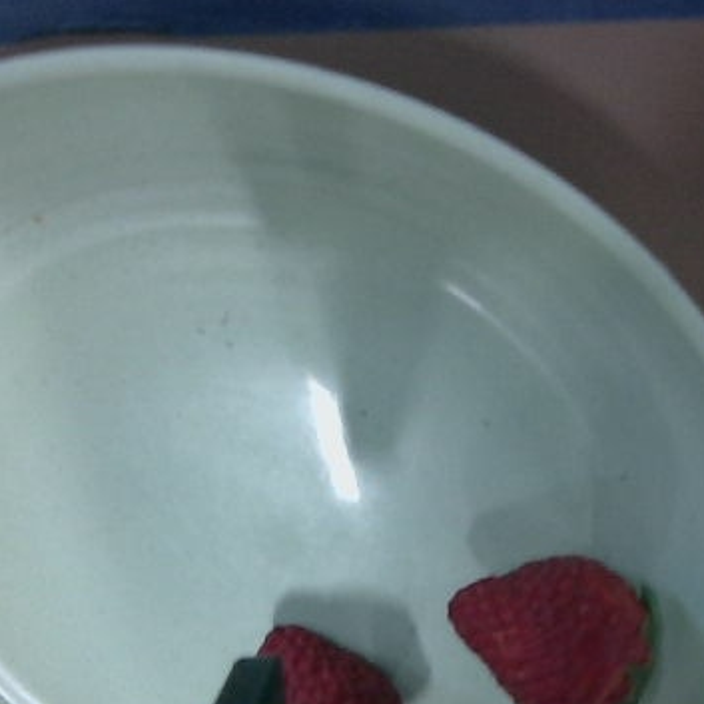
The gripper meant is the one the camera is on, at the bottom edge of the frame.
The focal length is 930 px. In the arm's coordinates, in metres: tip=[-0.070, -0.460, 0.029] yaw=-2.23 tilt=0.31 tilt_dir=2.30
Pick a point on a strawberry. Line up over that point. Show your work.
Strawberry: at (557, 629)
Where the gripper would land: (528, 667)
Offset right in the picture ≈ 0.005 m
Offset up in the picture ≈ 0.006 m
Picture right, in the arm's axes = (cos(yaw), sin(yaw)) = (cos(-2.23), sin(-2.23)) = (-0.612, -0.790)
Picture up, in the arm's axes = (-sin(yaw), cos(yaw)) = (0.790, -0.612)
Move = offset right × picture right + offset up × picture up = 0.005 × (-0.612, -0.790) + 0.006 × (0.790, -0.612) = (0.002, -0.008) m
Goal = tip + move = (-0.070, -0.460) + (0.002, -0.008) = (-0.068, -0.468) m
Distance to move = √(0.002² + (-0.008)²) = 0.008 m
Lined up before moving (within 0.02 m)? 0.008 < 0.02, so yes
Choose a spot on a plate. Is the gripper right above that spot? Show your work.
Plate: at (208, 346)
Where the gripper would land: (528, 667)
Offset right in the picture ≈ -0.054 m
Offset up in the picture ≈ 0.054 m
Picture right, in the arm's axes = (cos(yaw), sin(yaw)) = (cos(-2.23), sin(-2.23)) = (-0.612, -0.790)
Picture up, in the arm's axes = (-sin(yaw), cos(yaw)) = (0.790, -0.612)
Move = offset right × picture right + offset up × picture up = -0.054 × (-0.612, -0.790) + 0.054 × (0.790, -0.612) = (0.076, 0.010) m
Goal = tip + move = (-0.070, -0.460) + (0.076, 0.010) = (0.006, -0.450) m
Distance to move = √(0.076² + 0.010²) = 0.077 m
Lined up (within 0.02 m)? 0.077 ≥ 0.02, so no
